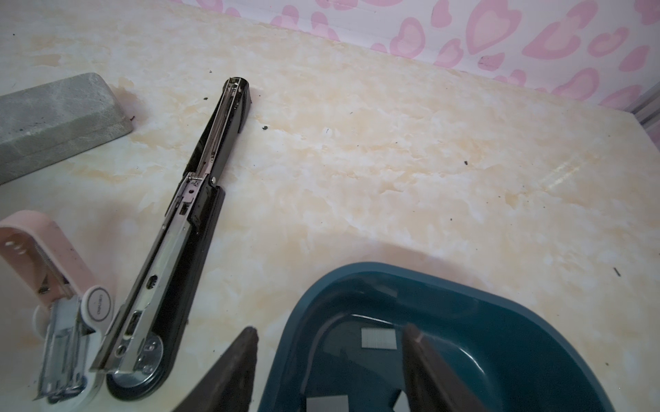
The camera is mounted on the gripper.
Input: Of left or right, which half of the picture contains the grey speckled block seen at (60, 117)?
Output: Left
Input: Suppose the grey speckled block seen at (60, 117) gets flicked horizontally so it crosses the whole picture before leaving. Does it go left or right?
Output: Right
